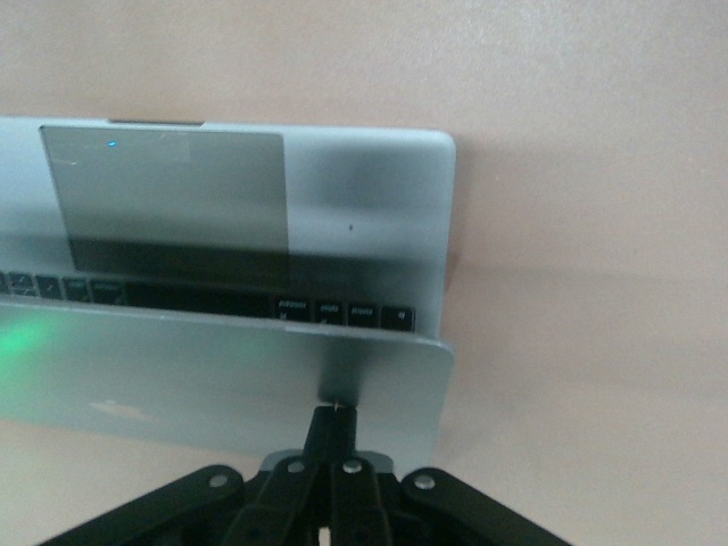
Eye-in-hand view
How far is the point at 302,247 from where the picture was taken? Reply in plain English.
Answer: Estimated at 9.1 inches.
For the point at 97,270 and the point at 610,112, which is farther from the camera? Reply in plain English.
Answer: The point at 97,270, I'd say.
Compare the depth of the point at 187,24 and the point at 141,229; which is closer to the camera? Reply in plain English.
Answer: It looks like the point at 187,24 is nearer.
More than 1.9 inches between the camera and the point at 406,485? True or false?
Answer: true
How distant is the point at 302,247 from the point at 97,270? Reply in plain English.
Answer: Estimated: 5.0 inches.
